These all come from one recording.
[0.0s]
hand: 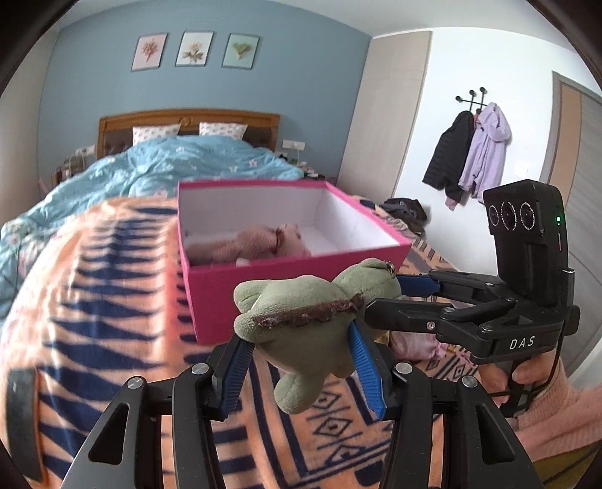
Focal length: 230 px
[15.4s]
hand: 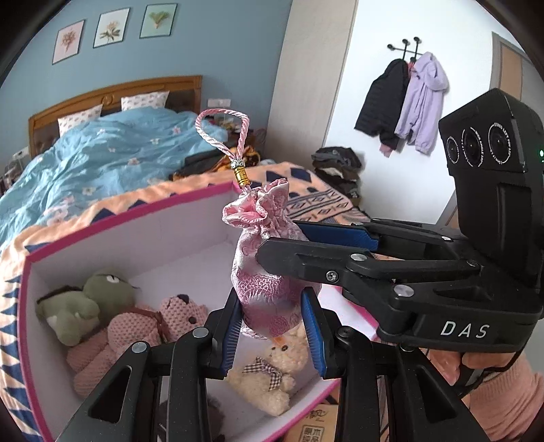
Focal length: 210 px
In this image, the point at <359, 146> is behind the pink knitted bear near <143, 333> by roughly one hundred twenty-seven centimetres.
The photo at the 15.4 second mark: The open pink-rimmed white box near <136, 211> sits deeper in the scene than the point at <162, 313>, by three centimetres.
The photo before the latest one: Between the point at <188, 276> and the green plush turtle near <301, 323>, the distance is eleven centimetres.
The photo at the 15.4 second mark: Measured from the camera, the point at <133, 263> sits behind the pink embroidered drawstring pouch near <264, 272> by twelve centimetres.
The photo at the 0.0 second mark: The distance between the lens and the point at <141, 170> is one hundred centimetres.
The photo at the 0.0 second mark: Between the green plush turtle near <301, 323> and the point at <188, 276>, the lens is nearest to the green plush turtle near <301, 323>.
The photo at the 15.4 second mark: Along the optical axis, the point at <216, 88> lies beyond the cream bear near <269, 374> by one hundred forty-four centimetres.
